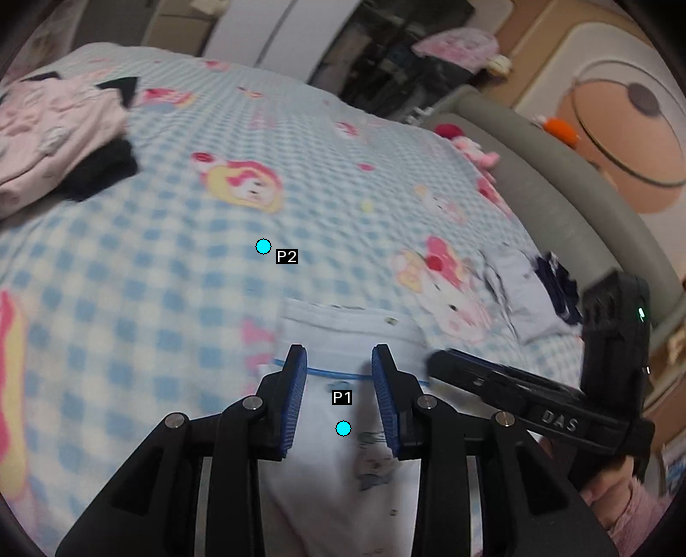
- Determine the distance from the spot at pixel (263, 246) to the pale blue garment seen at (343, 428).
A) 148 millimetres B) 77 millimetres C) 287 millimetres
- A) 148 millimetres
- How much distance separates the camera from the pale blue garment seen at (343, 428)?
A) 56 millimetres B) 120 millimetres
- B) 120 millimetres
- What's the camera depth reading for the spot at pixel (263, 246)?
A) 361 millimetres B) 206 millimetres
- B) 206 millimetres
